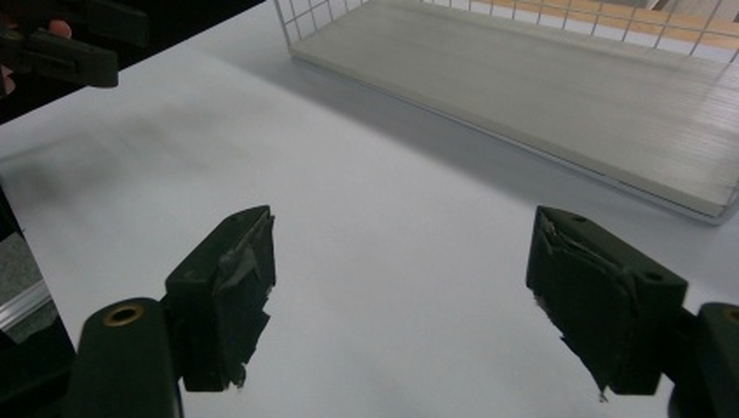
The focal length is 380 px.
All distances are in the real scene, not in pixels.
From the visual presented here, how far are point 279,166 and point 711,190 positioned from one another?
0.288m

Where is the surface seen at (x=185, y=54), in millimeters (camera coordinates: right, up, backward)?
(-221, 188, -456)

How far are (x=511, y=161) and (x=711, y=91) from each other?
0.508 feet

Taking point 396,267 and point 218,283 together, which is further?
point 396,267

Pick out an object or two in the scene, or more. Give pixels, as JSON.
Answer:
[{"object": "white wire basket", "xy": [300, 30]}]

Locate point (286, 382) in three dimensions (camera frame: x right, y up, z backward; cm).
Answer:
(-4.3, -9.2, -20.2)

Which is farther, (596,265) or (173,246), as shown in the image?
(173,246)

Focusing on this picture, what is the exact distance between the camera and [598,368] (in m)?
0.075

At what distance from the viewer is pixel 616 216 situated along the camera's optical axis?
23.0cm

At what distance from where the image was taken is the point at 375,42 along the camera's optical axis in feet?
1.270

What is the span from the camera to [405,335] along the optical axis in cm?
20.8

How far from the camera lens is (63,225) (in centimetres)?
30.0

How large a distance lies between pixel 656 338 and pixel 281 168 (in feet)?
0.902

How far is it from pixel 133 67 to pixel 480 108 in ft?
1.364

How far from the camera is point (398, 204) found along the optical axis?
0.872 feet

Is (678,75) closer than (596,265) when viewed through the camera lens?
No

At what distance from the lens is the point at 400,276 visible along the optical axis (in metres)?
0.231

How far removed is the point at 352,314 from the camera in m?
0.220
